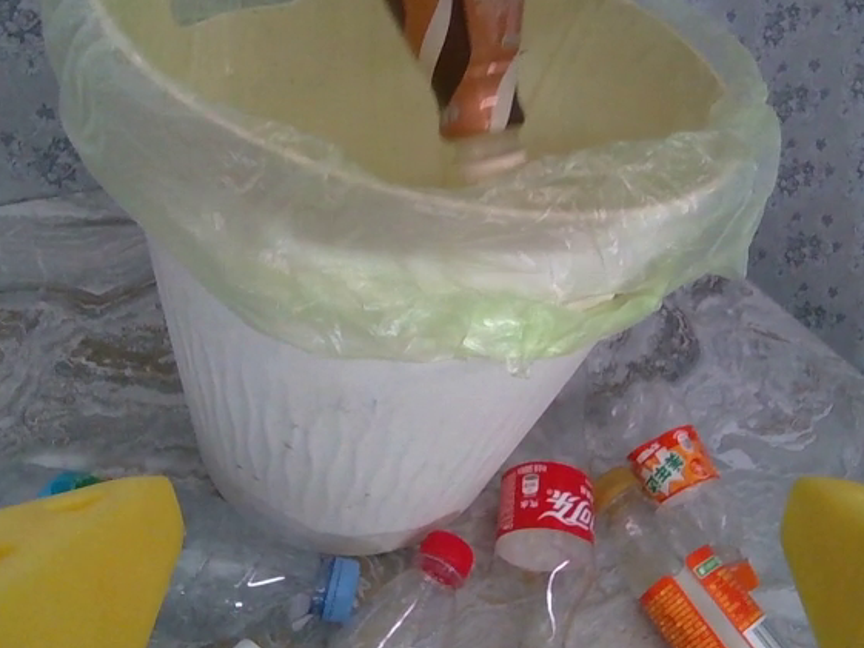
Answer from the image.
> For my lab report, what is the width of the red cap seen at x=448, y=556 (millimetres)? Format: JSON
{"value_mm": 33}
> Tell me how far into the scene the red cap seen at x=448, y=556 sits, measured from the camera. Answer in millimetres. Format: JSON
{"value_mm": 346}
